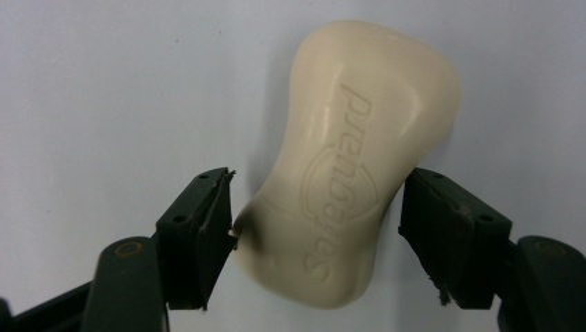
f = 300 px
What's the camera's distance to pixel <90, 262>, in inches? 5.5 in.
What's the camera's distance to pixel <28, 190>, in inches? 5.3 in.
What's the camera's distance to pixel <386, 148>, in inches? 3.4 in.
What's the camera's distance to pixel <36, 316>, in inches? 2.2 in.
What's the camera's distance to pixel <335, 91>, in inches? 3.3 in.
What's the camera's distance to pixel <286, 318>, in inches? 5.3 in.
